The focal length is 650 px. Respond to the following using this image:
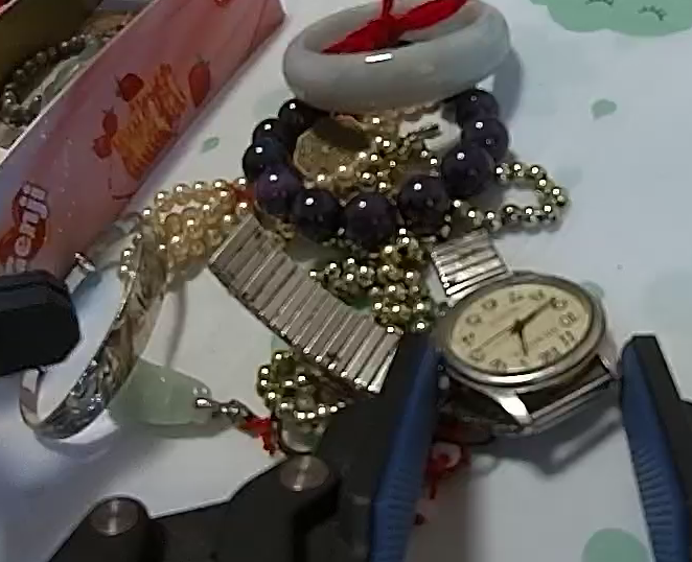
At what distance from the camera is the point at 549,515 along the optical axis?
0.107 m

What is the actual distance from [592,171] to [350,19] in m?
0.102

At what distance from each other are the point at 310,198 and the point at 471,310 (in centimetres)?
5.3

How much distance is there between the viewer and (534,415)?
111 mm

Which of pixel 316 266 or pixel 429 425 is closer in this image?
pixel 429 425

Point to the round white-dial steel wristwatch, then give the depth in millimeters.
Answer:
(527, 331), 121 millimeters

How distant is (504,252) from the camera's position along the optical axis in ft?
0.491

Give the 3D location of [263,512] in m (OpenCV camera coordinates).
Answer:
(-0.012, 0.030, 0.079)

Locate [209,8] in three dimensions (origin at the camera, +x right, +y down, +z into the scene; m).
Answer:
(-0.058, -0.102, 0.231)

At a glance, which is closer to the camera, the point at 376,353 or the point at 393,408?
the point at 393,408

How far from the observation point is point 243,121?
226 millimetres

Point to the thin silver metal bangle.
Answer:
(105, 368)

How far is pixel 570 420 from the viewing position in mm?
116

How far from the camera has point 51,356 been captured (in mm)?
137

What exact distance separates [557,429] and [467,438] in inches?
0.68

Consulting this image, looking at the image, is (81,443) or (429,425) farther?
(81,443)

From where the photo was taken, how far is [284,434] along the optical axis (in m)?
0.139

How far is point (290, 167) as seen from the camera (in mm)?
173

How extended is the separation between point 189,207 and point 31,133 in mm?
62
